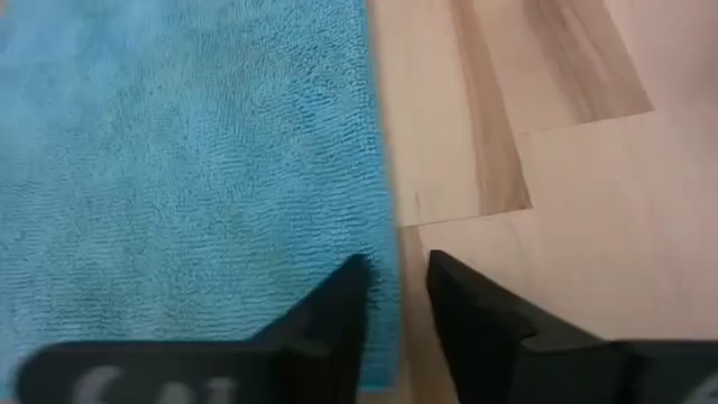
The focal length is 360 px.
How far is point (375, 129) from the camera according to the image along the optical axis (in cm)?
10.5

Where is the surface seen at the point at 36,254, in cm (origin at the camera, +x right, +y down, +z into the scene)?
(-10.8, 1.6, 11.9)

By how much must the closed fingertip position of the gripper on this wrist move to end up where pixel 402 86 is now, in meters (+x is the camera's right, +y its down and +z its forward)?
(0.002, -0.056, 0.004)

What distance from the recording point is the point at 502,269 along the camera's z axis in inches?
3.67

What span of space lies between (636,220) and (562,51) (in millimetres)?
52

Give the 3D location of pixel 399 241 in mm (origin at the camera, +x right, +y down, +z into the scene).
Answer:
(10, 10, 96)

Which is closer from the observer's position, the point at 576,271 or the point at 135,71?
the point at 576,271

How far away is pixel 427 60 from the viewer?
114 millimetres

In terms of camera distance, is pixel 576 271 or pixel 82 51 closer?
pixel 576 271

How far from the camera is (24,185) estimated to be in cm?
12.8

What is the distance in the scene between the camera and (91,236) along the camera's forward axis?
0.117 metres

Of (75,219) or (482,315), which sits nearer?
(482,315)

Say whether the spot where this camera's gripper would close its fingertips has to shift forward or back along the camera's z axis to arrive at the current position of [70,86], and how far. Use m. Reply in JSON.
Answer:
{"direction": "forward", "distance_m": 0.025}

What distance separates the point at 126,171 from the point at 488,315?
12.0 centimetres

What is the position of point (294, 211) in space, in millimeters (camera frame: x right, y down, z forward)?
(-19, 2, 104)

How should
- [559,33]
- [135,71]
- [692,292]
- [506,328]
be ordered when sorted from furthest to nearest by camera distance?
[135,71], [559,33], [692,292], [506,328]

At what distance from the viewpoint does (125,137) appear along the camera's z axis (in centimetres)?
12.4

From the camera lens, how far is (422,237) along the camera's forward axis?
0.095 m

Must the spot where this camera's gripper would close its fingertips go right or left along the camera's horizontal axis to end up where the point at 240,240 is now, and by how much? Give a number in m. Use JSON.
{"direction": "left", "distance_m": 0.045}

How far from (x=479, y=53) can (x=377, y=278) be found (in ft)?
0.245

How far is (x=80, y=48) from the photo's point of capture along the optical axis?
139mm

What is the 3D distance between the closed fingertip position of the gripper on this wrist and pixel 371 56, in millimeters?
66

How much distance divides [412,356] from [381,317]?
12 millimetres

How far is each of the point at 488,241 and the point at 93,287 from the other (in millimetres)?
118

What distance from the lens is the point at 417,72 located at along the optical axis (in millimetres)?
114

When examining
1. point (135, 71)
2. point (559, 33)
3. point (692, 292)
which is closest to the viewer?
point (692, 292)

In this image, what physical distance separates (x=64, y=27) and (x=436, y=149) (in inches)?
6.18
